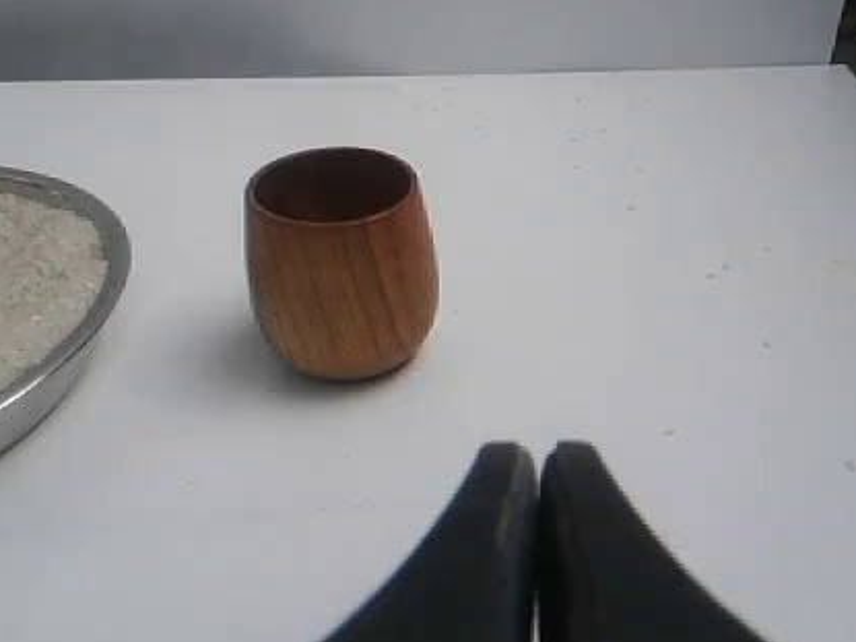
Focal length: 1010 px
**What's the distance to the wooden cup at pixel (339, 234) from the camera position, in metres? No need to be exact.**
around 0.37m

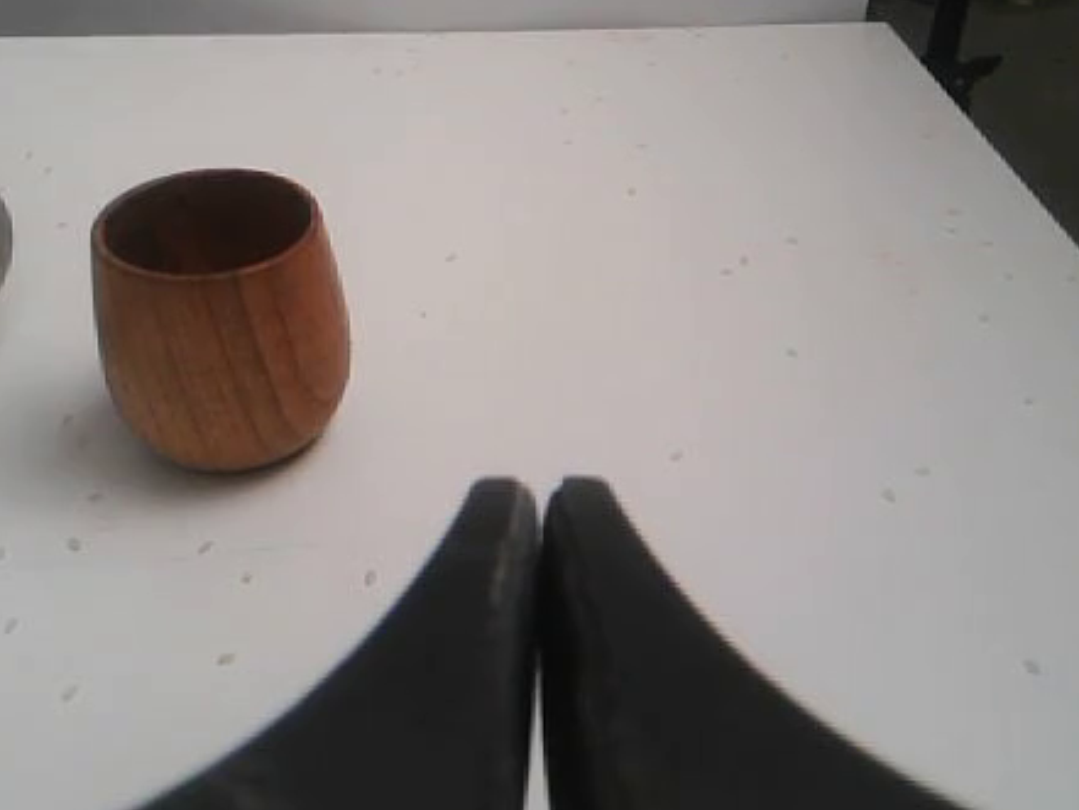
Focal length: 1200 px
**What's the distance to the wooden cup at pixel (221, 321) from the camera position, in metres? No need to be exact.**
around 0.34m

